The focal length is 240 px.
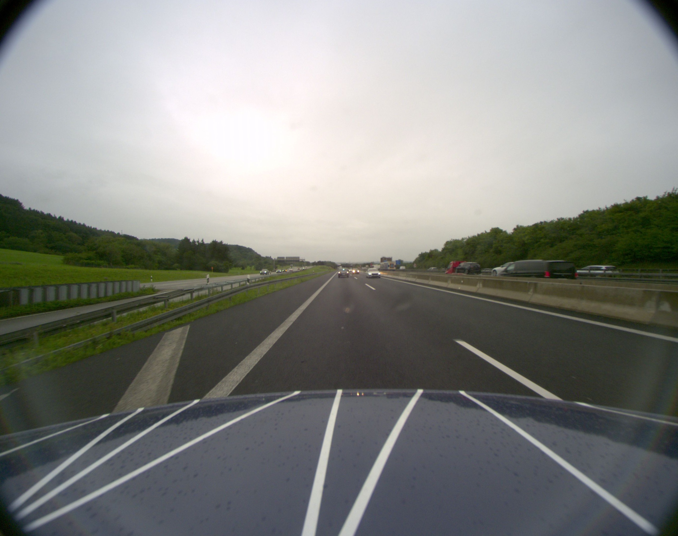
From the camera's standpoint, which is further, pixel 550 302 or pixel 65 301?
pixel 65 301

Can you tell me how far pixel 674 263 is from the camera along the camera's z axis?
105ft

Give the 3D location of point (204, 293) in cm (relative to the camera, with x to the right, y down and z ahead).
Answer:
(-797, 133, 1402)

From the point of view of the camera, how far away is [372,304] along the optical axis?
10611 millimetres

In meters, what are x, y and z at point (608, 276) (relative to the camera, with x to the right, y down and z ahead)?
(12.87, 0.30, 11.42)

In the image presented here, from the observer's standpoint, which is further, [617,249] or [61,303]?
[617,249]

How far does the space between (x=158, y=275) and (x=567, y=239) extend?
81.9 m

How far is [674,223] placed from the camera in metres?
32.0

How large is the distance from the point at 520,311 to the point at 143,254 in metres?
93.8

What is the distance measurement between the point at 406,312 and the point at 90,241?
74.9 metres

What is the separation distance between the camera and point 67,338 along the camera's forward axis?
6.05 metres

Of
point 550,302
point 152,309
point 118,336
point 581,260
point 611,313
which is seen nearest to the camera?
point 118,336

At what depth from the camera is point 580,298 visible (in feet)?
23.8

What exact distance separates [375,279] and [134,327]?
26.7 meters

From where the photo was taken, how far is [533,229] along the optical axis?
61.5 meters

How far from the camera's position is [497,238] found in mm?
75191

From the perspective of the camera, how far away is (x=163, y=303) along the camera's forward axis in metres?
8.98

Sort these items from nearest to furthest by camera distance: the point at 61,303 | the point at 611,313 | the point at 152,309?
the point at 611,313 → the point at 152,309 → the point at 61,303

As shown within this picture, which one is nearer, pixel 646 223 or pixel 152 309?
pixel 152 309

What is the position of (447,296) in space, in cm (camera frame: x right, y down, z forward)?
(564, 137, 1249)

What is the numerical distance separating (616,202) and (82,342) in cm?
7169

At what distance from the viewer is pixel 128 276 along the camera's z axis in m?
36.8

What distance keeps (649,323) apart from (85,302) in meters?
20.8
